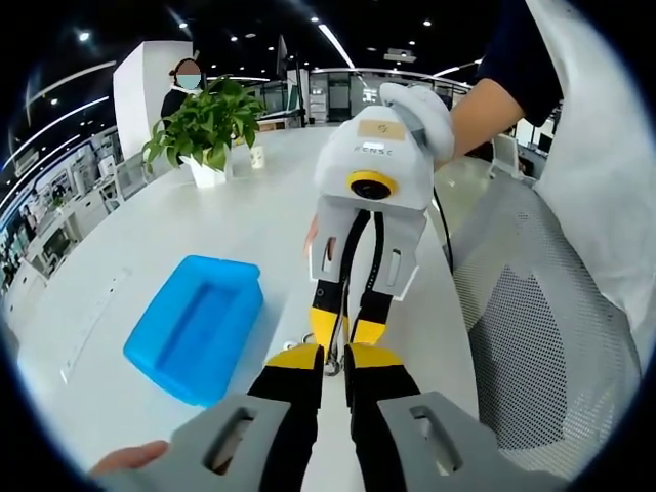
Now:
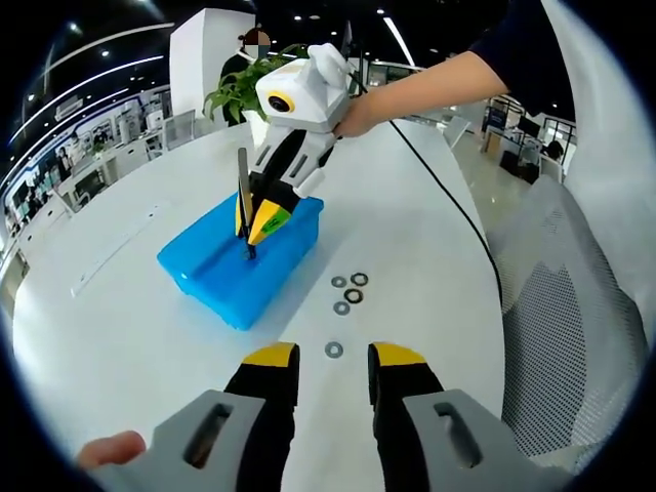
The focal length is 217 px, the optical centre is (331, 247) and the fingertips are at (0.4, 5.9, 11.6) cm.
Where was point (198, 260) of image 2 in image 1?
[159, 345]
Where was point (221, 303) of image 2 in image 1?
[187, 388]
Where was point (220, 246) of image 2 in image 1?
[178, 323]
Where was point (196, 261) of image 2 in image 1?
[158, 347]
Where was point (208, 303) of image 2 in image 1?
[174, 392]
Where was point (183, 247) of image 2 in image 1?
[146, 333]
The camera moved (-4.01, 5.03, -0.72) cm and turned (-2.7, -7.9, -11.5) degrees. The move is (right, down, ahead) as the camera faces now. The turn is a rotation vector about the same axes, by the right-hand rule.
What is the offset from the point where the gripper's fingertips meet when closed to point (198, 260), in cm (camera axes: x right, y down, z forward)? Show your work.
In image 1: (159, 345)
Lens distortion: too large to triangulate
Estimated depth ≈ 22.6 cm
Right of the camera ≈ -16.1 cm
Down from the camera ≈ 1.6 cm
From the fingertips = (right, down, depth) − fingertips = (-16.1, 1.6, 22.6) − (0.4, 5.9, 11.6) = (-16.5, -4.3, 11.0) cm
Between the fingers? no
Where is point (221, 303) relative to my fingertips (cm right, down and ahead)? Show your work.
In image 1: (187, 388)
Lens distortion: too large to triangulate
Estimated depth ≈ 14.2 cm
Right of the camera ≈ -8.1 cm
Down from the camera ≈ 4.2 cm
From the fingertips = (right, down, depth) − fingertips = (-8.1, 4.2, 14.2) − (0.4, 5.9, 11.6) = (-8.5, -1.7, 2.6) cm
Between the fingers? no
